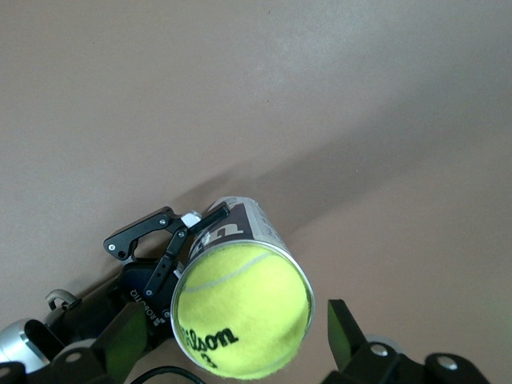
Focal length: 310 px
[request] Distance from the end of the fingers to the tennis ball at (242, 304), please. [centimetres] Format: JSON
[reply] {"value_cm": 1.3}
